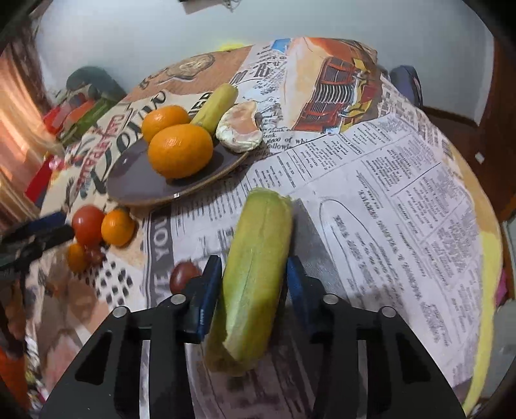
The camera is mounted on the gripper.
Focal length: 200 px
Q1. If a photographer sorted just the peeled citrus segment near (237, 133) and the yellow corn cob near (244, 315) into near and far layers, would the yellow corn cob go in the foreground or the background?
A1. The foreground.

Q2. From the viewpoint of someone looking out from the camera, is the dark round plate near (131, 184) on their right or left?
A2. Left.

